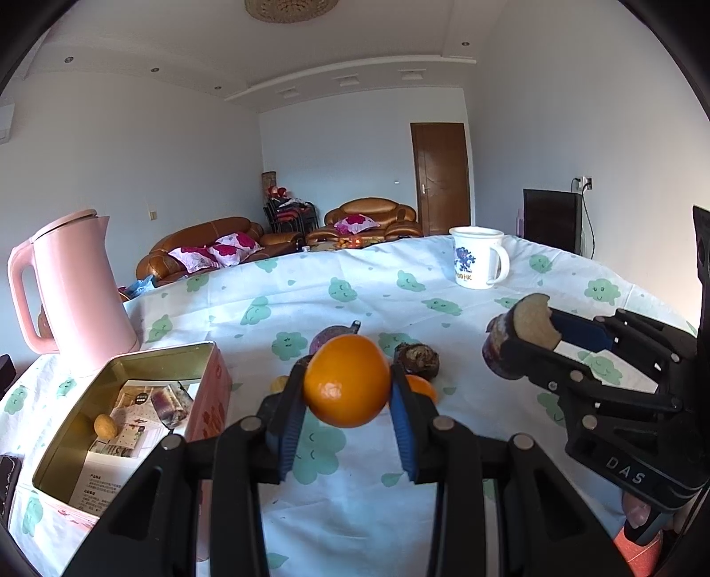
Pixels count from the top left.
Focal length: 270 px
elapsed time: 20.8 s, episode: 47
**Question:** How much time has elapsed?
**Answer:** The elapsed time is 20.8 s.

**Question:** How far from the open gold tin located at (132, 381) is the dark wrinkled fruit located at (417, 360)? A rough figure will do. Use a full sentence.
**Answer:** The dark wrinkled fruit located at (417, 360) and the open gold tin located at (132, 381) sit about 32 cm from each other.

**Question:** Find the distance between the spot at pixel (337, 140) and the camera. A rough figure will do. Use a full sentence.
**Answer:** The spot at pixel (337, 140) is at a depth of 389 cm.

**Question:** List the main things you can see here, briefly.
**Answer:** Orange fruit, pink kettle, open tin, white mug, black grippers, sofas, door

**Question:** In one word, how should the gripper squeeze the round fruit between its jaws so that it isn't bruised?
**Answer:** Gently

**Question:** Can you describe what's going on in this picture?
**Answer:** Black grippers are holding items over a table with a patterned cloth, with a living room in the background.

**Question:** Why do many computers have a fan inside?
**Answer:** A fan moves air through the computer to keep its parts from overheating.

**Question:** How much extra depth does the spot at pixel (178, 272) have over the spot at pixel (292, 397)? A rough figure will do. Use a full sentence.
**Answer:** Subtracting the depth of the spot at pixel (292, 397) from that of the spot at pixel (178, 272) gives 202 cm.

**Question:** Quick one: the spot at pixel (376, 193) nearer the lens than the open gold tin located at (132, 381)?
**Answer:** Nope.

